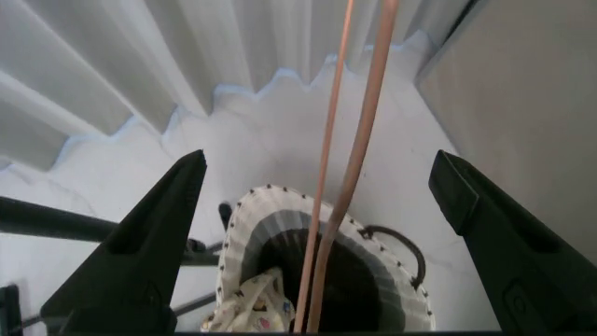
Report the point-to-point distance between the surface at (16, 184) and the surface at (452, 143). Report lengths in inches.
Answer:
62.7 in
Report the point-to-point distance between the surface at (511, 119) and the surface at (404, 189). Report lengths in inches.
Answer:
15.4 in
Report the point-to-point distance between the surface at (281, 25) and the surface at (349, 256). Report lengths in inches.
Answer:
28.4 in
distance from camera to the surface at (512, 31) (inches)?
Answer:
32.1 in
